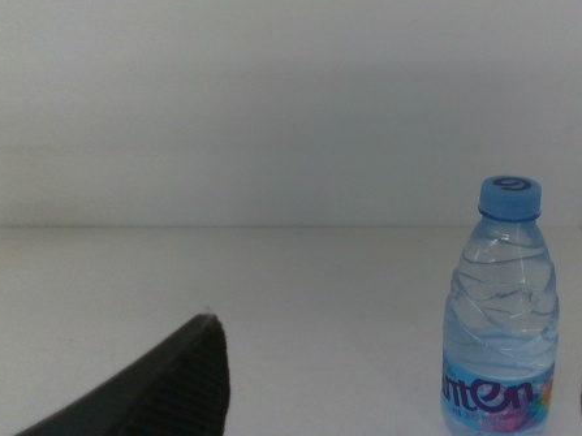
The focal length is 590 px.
If the end effector travels 40 cm straight along where it's pointed, does it stop short of the bottle at (501, 301)? Answer: No.
Side offset from my fingertips to the bottle at (501, 301)? Use cm. Answer: 5.9 cm to the right.
